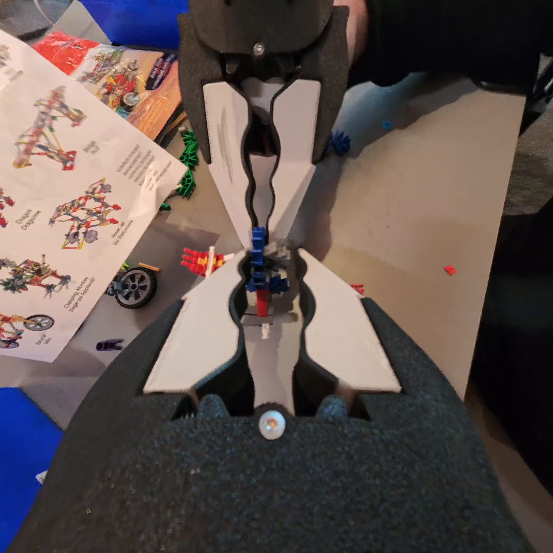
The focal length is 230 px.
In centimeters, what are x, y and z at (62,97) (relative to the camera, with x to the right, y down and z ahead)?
(-13.7, -11.5, 14.9)

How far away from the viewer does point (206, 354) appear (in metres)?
0.072

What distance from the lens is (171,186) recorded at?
18.1 centimetres

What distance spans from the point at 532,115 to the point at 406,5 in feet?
0.788

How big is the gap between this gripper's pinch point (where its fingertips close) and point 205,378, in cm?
10.0

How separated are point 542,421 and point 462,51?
0.383m

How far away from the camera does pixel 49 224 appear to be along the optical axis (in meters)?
0.147

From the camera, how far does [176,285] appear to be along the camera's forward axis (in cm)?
24.9

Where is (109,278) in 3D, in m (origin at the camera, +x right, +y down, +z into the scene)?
(-0.117, 0.001, 0.163)

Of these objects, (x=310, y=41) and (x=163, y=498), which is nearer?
(x=163, y=498)

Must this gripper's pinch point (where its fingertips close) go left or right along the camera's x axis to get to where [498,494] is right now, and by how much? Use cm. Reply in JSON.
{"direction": "right", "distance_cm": 4.3}

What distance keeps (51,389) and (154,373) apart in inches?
10.63

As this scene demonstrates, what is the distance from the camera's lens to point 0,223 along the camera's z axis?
0.136m

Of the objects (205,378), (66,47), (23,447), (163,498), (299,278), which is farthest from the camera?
(66,47)

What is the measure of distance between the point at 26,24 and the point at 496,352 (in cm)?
346.7

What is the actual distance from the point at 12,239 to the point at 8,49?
0.113 meters

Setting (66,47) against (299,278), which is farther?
(66,47)

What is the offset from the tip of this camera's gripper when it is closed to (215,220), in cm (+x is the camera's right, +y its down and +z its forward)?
(-7.1, -4.9, 11.5)

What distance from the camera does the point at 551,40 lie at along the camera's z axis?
219 mm

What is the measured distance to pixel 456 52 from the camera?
0.226 m

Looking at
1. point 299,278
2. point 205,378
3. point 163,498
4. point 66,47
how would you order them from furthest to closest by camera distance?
point 66,47 → point 299,278 → point 205,378 → point 163,498

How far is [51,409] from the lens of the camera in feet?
0.748

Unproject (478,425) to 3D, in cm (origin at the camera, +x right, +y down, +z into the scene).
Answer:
(26.8, 19.8, 30.7)

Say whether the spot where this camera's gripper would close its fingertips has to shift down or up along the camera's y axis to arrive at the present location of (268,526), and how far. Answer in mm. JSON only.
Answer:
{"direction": "down", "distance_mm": 57}

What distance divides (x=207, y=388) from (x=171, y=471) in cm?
2.1

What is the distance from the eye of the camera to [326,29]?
11.7cm

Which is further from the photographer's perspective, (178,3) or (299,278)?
(178,3)
